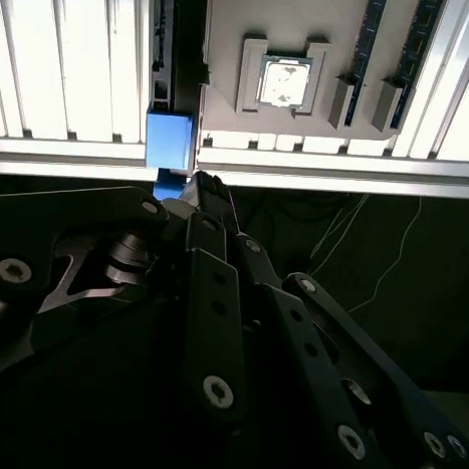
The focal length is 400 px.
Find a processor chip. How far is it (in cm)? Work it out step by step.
Pixel: (284, 74)
Endpoints: (280, 107), (287, 57)
Apparent size = sqrt((287 - 280)^2 + (107 - 57)^2) = 50 px
Physical size ≈ 3.6 cm
Distance = focal length * physical size / apparent size = 400 * 3.6 / 50 = 28.8 cm
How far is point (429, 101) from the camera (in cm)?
32.2
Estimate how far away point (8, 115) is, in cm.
34.1
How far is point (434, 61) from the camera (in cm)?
30.6
